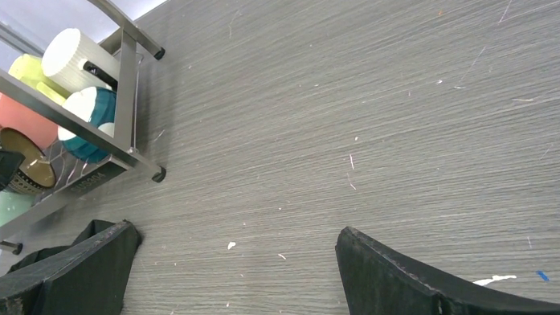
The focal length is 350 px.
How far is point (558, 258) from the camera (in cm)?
22.5
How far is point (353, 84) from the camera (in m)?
0.367
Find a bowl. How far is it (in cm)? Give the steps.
Pixel: (33, 180)
Endpoints: (5, 128), (38, 193)
Apparent size = √((38 − 5)² + (193 − 128)²) = 73 px
Real size ≈ 11.3 cm
Depth = focal length × real size / apparent size = 350 × 11.3 / 73 = 54.2 cm
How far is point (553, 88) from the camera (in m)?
0.262
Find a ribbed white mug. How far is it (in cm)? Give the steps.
Pixel: (75, 59)
Endpoints: (50, 43), (110, 89)
Apparent size = √((110 − 50)² + (89 − 43)²) = 76 px
Real size ≈ 11.6 cm
Depth = focal length × real size / apparent size = 350 × 11.6 / 76 = 53.4 cm
